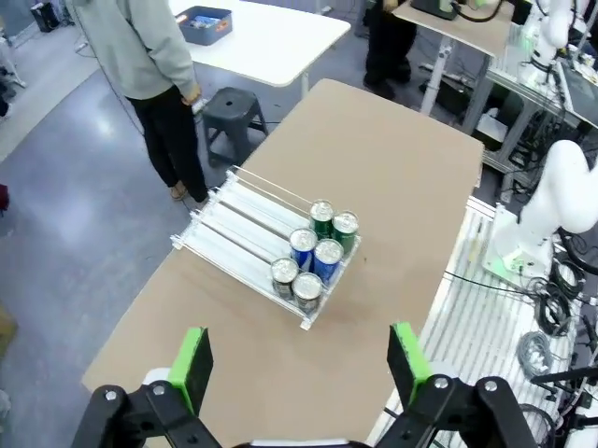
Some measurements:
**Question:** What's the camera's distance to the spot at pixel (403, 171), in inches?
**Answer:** I'd say 35 inches.

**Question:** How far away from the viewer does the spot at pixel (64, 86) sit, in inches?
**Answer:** Looks like 104 inches.

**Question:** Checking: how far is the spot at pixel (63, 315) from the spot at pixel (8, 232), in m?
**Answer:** My estimate is 0.96 meters.

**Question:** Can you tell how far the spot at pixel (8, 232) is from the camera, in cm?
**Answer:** Its depth is about 181 centimeters.

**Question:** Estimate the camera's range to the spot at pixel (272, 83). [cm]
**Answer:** The depth is 111 centimeters.

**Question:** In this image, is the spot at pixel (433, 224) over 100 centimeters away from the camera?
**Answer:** No.

